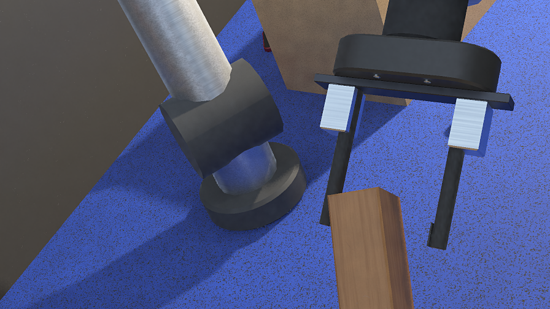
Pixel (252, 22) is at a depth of 126 centimetres.
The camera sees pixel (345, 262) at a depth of 47 centimetres.
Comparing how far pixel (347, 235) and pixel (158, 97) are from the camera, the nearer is pixel (347, 235).
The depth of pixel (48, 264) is 92 centimetres.
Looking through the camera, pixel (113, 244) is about 90 centimetres away.
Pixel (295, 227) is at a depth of 81 centimetres.
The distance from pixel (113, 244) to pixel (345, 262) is 50 centimetres.
